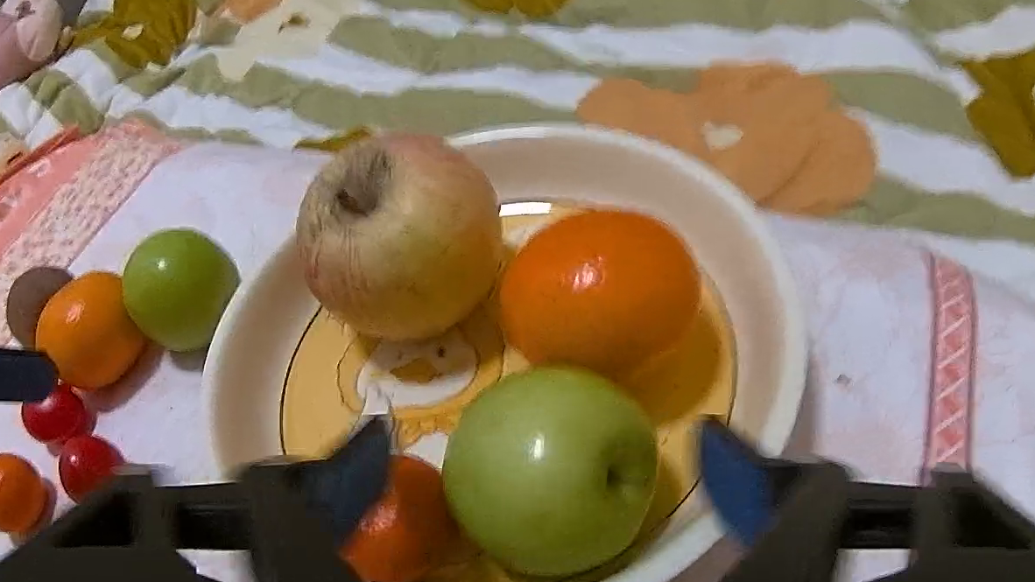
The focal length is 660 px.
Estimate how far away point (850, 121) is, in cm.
52.7
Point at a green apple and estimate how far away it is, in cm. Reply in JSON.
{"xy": [552, 459], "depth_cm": 14.2}
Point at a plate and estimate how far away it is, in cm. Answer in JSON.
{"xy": [289, 380], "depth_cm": 23.3}
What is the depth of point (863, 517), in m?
0.082
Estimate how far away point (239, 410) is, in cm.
20.6
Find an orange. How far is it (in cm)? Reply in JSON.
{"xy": [600, 292], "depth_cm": 17.9}
